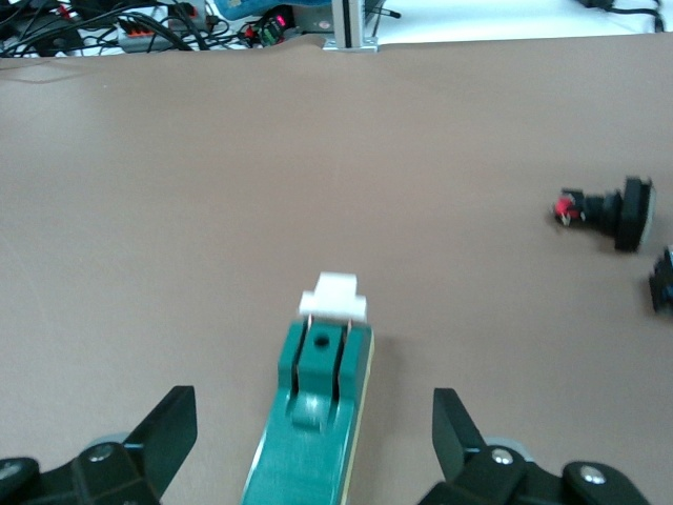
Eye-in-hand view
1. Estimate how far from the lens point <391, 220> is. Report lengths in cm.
34.5 cm
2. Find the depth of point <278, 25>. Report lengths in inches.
26.3 in
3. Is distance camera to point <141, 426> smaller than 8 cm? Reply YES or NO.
NO
